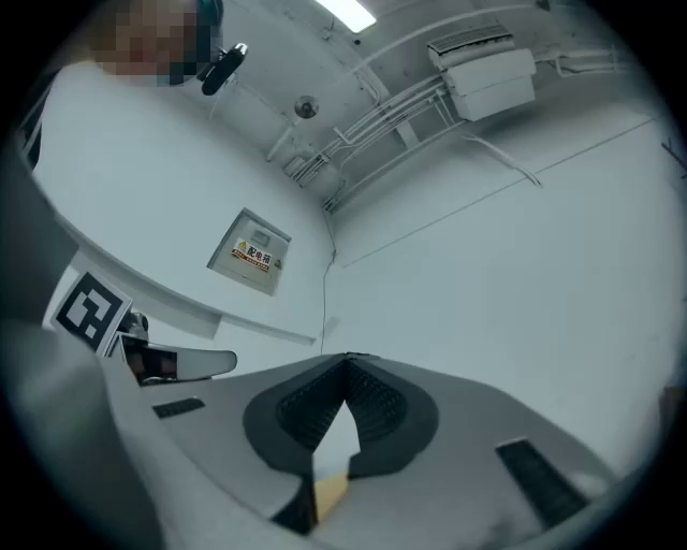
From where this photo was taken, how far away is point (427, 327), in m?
roughly 0.757 m
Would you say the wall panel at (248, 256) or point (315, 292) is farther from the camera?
point (315, 292)
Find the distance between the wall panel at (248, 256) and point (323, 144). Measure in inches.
roughly 50.6 in
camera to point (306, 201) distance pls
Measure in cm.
roughly 160.5 cm
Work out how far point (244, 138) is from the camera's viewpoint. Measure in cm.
roughly 118.1 cm
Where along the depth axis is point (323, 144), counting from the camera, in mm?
roughly 1338 mm
